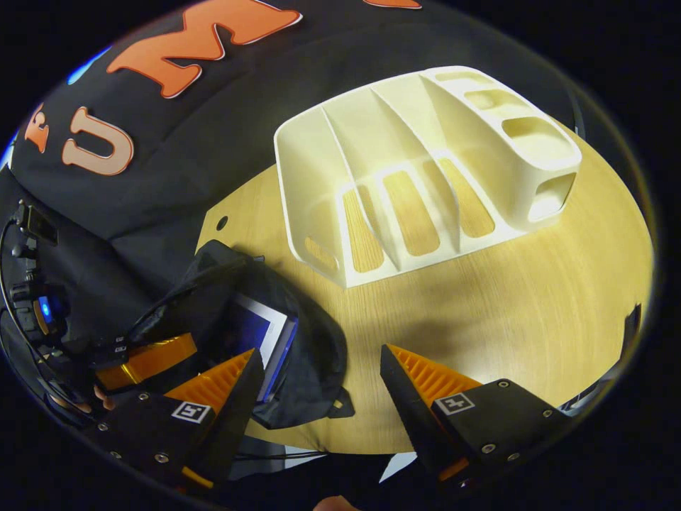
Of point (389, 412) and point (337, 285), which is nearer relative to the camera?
point (389, 412)

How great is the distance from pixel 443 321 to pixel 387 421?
149 mm

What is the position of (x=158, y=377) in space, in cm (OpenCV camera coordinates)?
(-25.8, 20.3, 20.3)

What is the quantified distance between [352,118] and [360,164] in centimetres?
9.5

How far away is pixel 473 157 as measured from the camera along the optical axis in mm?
262

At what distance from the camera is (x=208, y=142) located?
17.39 inches

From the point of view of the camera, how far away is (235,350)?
1.010 feet

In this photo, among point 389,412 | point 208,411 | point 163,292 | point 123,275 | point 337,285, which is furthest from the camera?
point 163,292

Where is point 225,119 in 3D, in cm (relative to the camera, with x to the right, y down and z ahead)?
(-25.7, -37.1, 39.4)

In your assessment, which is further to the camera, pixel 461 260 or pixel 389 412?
pixel 461 260

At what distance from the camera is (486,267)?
233 mm

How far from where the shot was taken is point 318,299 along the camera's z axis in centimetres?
32.7

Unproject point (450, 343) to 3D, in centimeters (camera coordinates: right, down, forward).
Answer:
(12.6, 10.8, 21.6)

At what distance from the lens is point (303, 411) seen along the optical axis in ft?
0.745

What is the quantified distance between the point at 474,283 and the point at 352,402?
0.716 ft

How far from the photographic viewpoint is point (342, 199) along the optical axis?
1.300 feet

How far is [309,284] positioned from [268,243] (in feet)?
0.537

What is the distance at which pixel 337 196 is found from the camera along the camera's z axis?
15.61 inches

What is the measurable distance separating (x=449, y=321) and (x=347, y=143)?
311 mm

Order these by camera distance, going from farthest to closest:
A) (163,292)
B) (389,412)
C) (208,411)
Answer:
(163,292) > (389,412) > (208,411)

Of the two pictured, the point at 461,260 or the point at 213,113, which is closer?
the point at 461,260

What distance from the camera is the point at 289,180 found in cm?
27.2

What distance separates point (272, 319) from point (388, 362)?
220 mm
